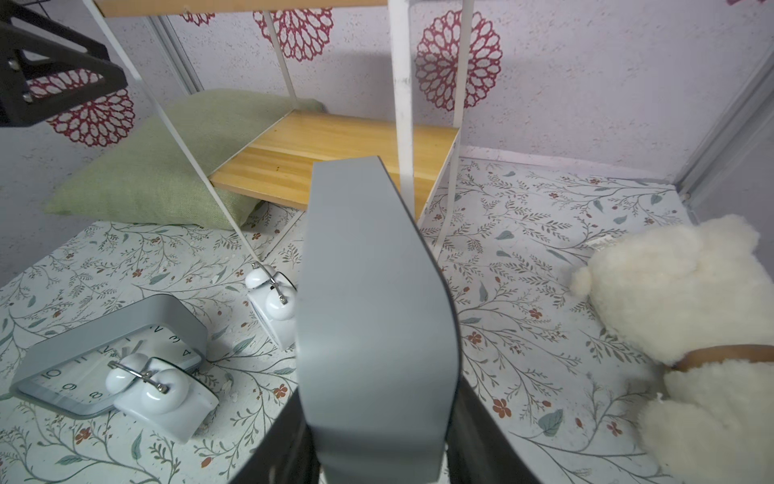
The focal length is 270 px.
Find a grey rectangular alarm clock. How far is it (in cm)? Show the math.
Position in the image: (372, 313)
Opposite edges: (296, 321), (455, 319)
Apparent size = sqrt((455 - 296)**2 + (321 - 319)**2) = 159 px
Actual size ~ 4.1 cm
Depth = focal length * actual size / apparent size = 270 * 4.1 / 159 = 7.0 cm
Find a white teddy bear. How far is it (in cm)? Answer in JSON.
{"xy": [692, 313], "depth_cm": 26.2}
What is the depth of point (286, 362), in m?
0.356
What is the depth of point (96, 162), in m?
0.527
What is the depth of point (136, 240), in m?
0.538
